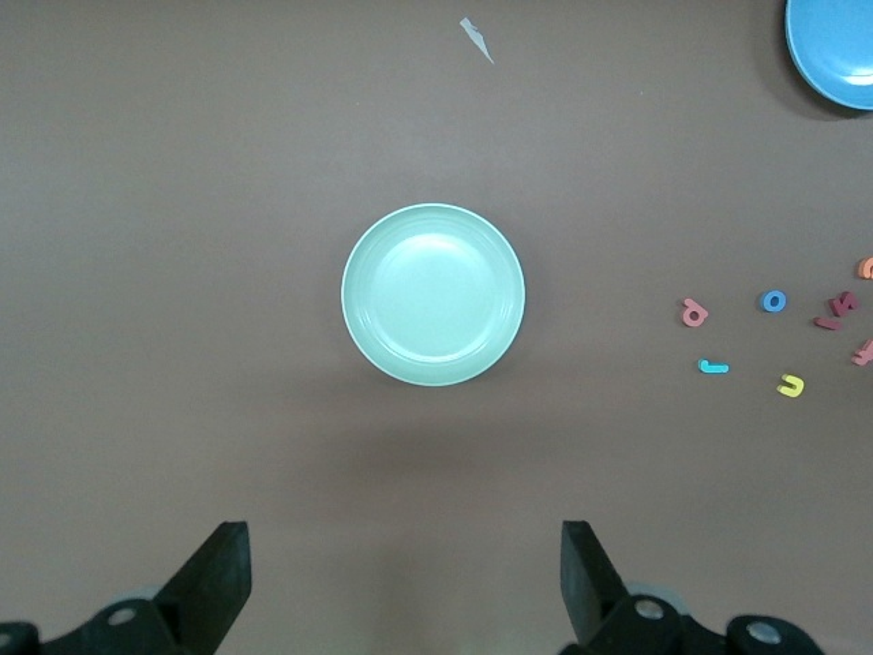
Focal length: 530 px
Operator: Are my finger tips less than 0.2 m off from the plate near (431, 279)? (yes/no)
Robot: No
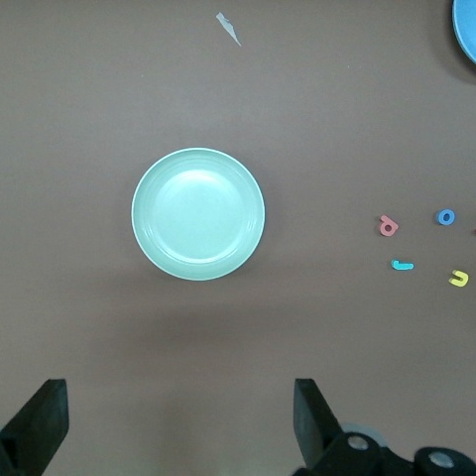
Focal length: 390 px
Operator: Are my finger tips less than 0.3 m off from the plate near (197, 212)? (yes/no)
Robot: No
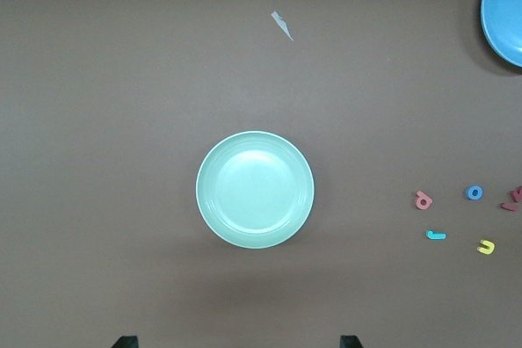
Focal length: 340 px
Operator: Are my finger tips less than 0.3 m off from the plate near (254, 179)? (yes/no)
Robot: No
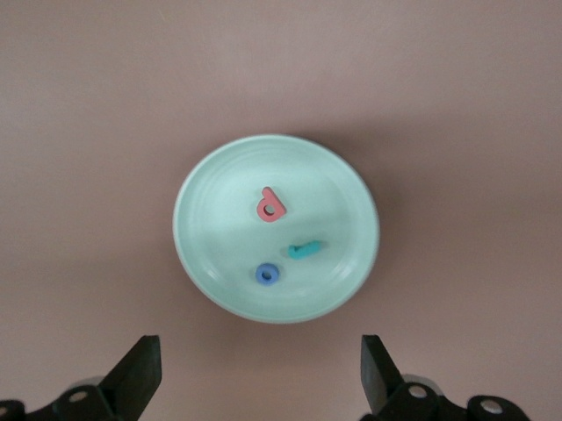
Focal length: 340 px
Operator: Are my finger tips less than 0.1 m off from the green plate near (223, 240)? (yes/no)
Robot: No
